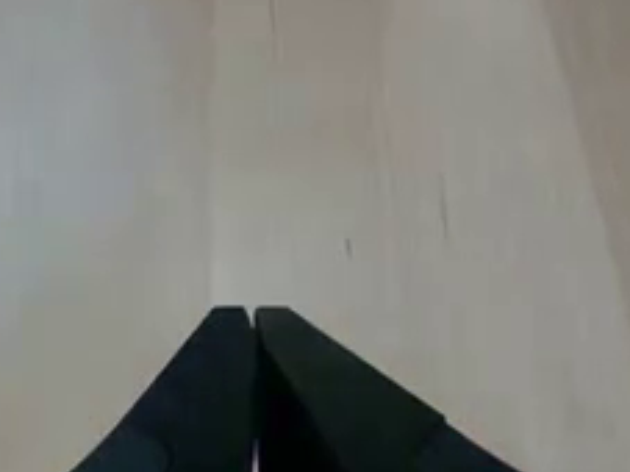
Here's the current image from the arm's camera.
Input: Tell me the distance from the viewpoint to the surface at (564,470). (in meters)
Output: 0.200
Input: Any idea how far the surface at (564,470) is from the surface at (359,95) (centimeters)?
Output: 10.8
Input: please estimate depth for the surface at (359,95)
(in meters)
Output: 0.251
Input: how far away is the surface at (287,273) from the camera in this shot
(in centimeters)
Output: 22.3
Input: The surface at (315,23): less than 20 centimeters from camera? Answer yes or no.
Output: No.
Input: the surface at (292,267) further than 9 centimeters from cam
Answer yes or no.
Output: Yes.
